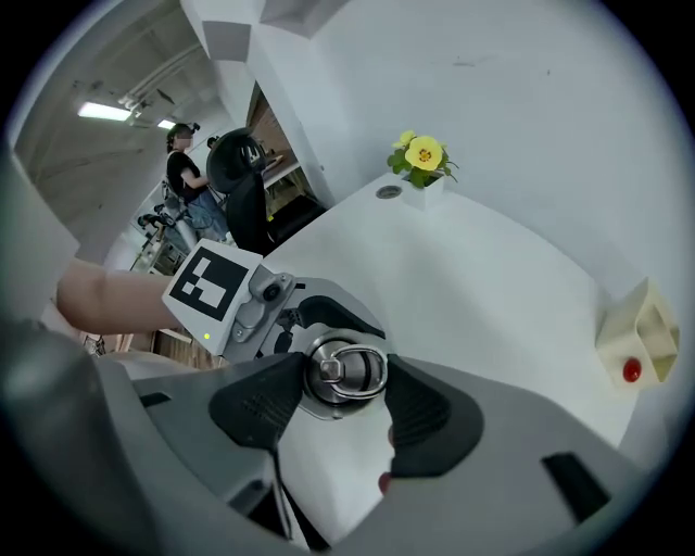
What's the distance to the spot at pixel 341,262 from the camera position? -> 32.3 cm
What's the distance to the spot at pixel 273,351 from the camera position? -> 13.4 cm
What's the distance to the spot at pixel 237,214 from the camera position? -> 37.2 cm
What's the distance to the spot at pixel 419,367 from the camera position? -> 7.0 cm
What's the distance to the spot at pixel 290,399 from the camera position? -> 7.9 cm
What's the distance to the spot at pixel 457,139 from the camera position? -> 30.8 cm
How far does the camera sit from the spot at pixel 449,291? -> 23.0 cm
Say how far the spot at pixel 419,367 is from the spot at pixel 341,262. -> 26.7 cm
